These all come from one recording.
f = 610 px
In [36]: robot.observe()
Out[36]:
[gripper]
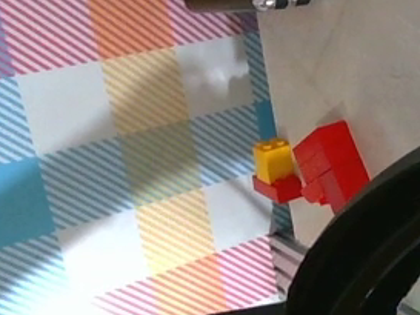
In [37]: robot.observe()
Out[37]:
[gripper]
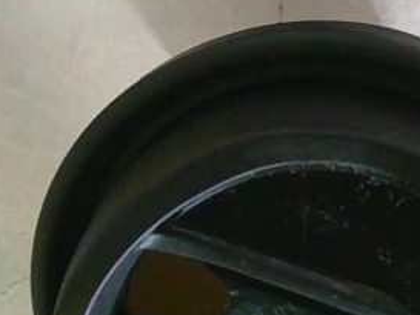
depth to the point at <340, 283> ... 7.8 centimetres
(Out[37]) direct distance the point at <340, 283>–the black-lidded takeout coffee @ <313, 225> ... 0.9 centimetres
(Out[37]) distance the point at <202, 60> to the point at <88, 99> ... 12.8 centimetres
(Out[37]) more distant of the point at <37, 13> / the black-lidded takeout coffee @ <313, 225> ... The point at <37, 13>
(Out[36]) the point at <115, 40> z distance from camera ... 69.2 centimetres
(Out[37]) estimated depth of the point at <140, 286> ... 8.6 centimetres
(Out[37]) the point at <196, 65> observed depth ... 8.7 centimetres
